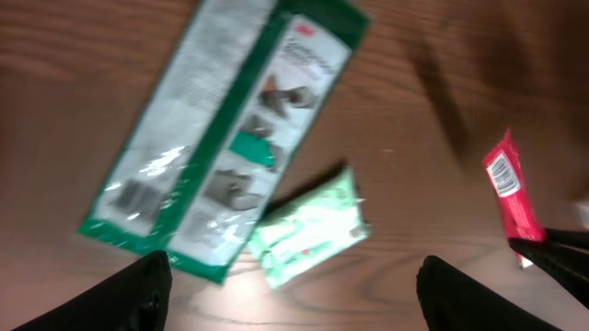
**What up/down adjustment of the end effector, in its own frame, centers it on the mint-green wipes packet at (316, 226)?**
Down by 4.5 inches

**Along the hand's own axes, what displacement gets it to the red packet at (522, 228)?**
Right by 7.2 inches, down by 3.1 inches, forward by 4.8 inches

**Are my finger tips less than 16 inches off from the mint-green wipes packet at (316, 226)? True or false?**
True

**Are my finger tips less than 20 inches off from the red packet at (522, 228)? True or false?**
True

